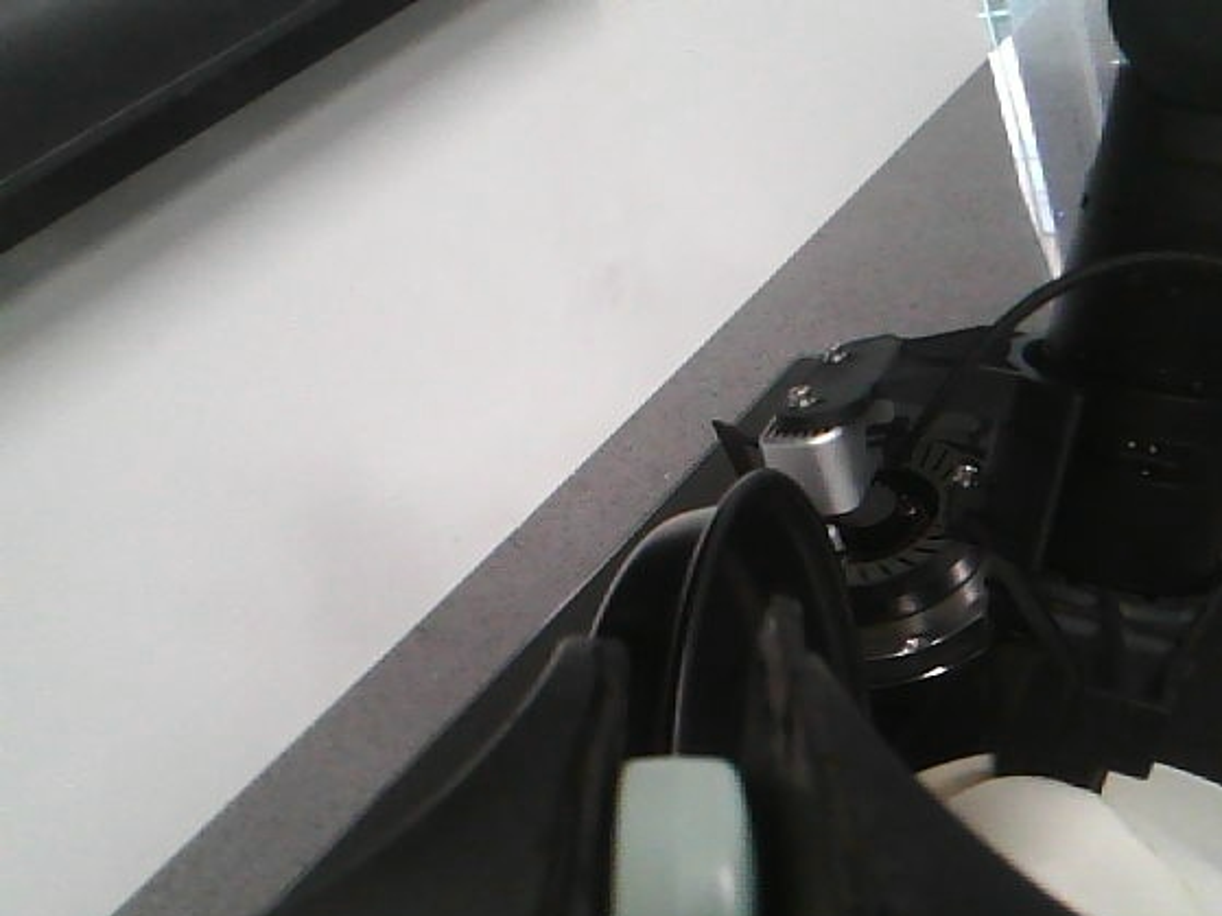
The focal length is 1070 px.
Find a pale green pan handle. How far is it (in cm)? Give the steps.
Location: (683, 862)
Edges: (613, 902), (755, 902)
Size in the image = 755 - 613 = 142 px
True size: about 1.2 cm
Depth = focal length * true size / size in the image = 1070 * 1.2 / 142 = 9.0 cm
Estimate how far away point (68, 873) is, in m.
0.550
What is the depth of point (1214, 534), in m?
0.274
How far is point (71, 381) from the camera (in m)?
0.507
